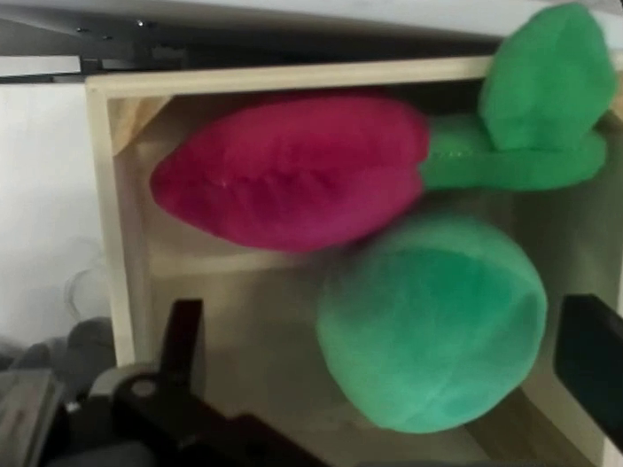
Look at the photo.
**Question:** Between the surface at <427, 446> and the surface at <362, 189>, how far is it?
**Answer:** 10.7 cm or so.

**Question:** From where the camera is, is the surface at <362, 189> the more distant one compared to the surface at <33, 81>? Yes or no?
**Answer:** no

**Question:** The surface at <208, 224> or the surface at <15, 297>, farther from camera?
**Answer:** Probably the surface at <15, 297>.

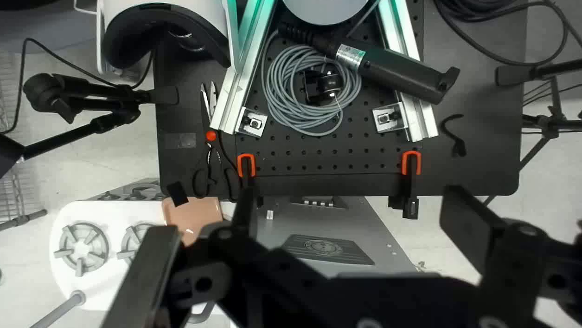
**Question:** Between the surface at <388, 42> and the surface at <446, 213>, how far is it?
**Answer:** 40.6 cm or so.

**Question:** From where the camera is, is the surface at <456, 311> the more distant one compared to the surface at <421, 199>? Yes or no?
**Answer:** no

**Question:** The surface at <369, 131> or the surface at <446, 213>, farther from camera?
**Answer:** Probably the surface at <369, 131>.

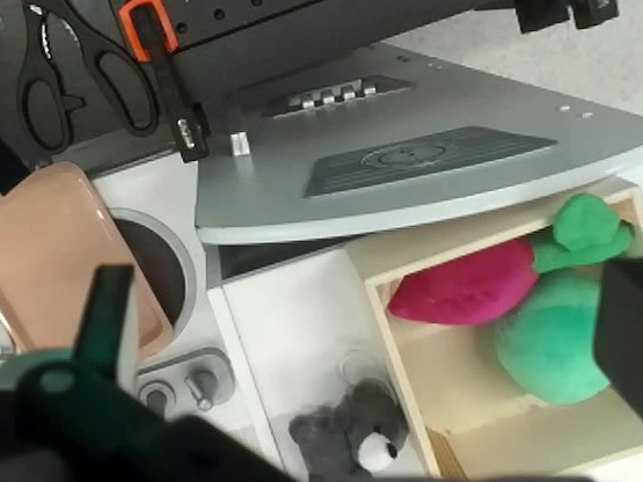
**Question:** Between the surface at <509, 26> and the surface at <488, 68>, how far is it?
**Answer:** 6.7 cm or so.

**Question:** From where the camera is, is the surface at <488, 68> the more distant one compared to the surface at <421, 216>? Yes or no?
**Answer:** yes

**Question:** The surface at <521, 151> or the surface at <241, 145>, farther from camera?
**Answer:** Probably the surface at <241, 145>.

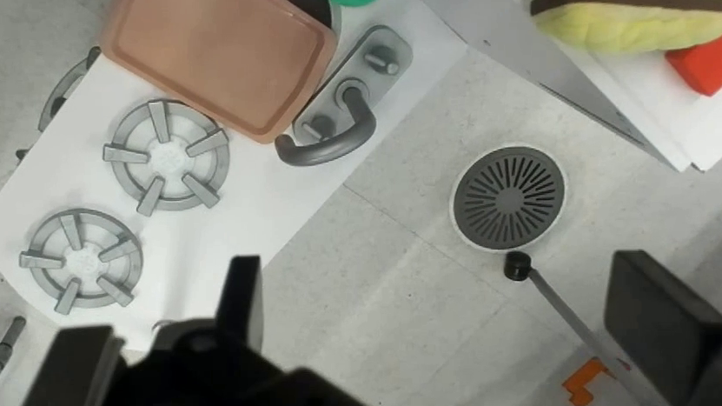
**Question:** Between the surface at <10, 2> and the surface at <40, 234>, how far is it?
**Answer:** 54.5 cm or so.

**Question:** From where the camera is, is the surface at <537, 108> the more distant one compared to the surface at <350, 369>? Yes or no?
**Answer:** no

**Question:** The surface at <40, 234> or the surface at <665, 277>, farther from camera?
**Answer:** Probably the surface at <40, 234>.

